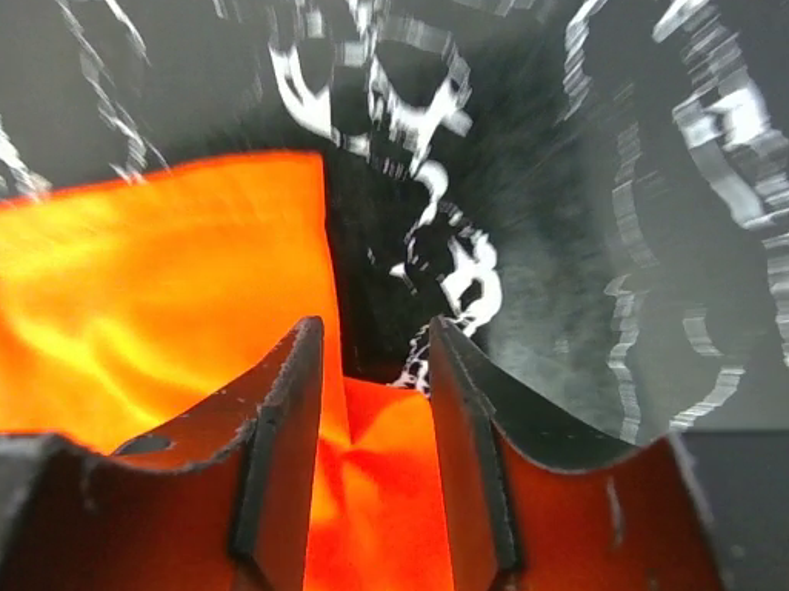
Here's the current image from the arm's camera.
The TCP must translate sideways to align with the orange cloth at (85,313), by 8.4 cm left.
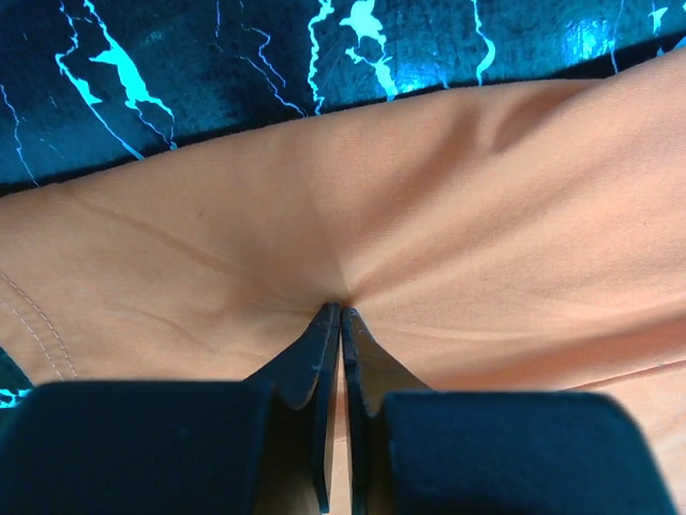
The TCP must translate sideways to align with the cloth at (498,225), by 5.3 cm right.
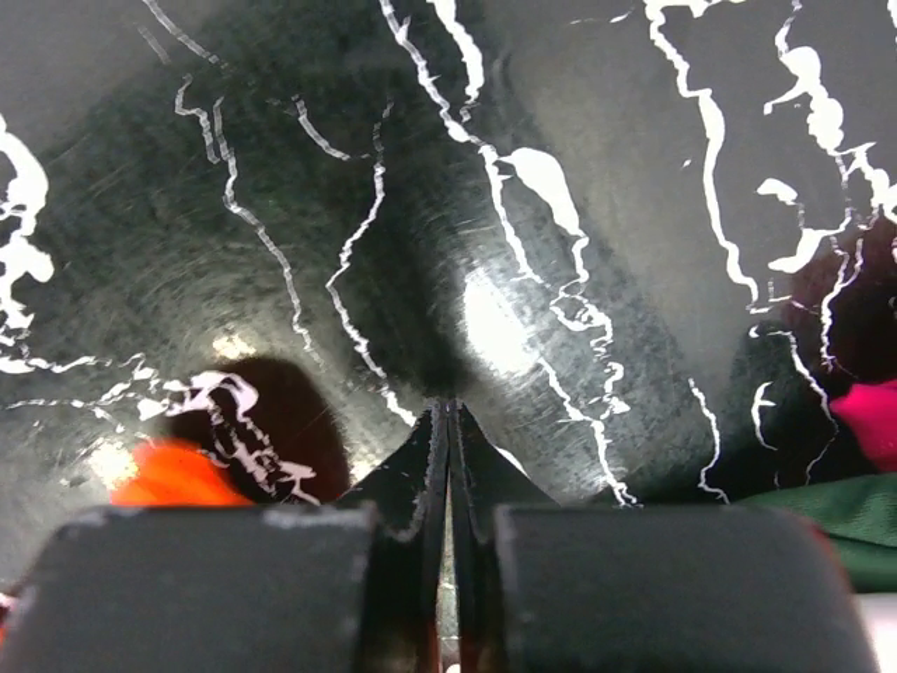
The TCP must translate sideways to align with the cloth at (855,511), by 11.5 cm right.
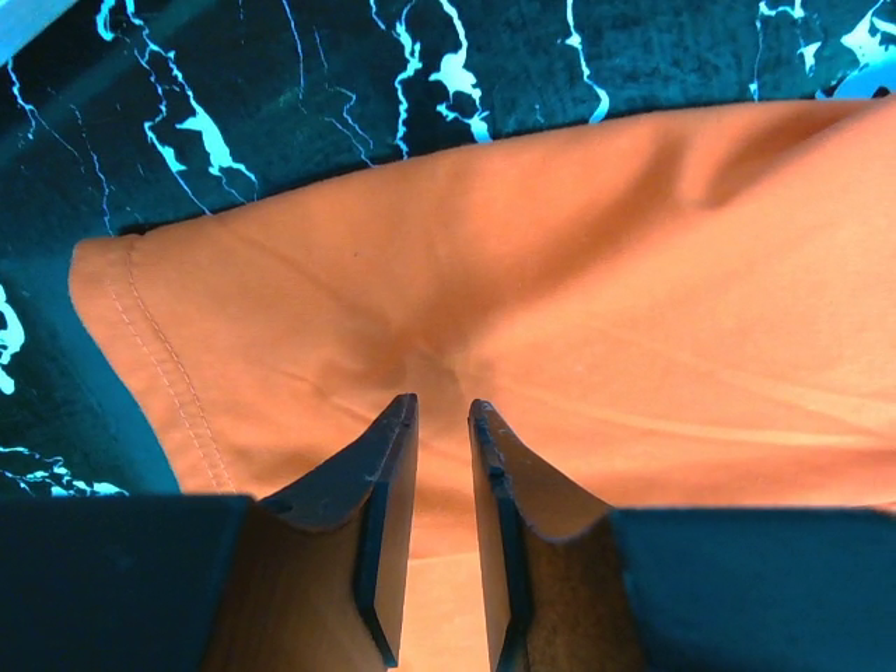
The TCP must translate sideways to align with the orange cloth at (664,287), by 5.8 cm right.
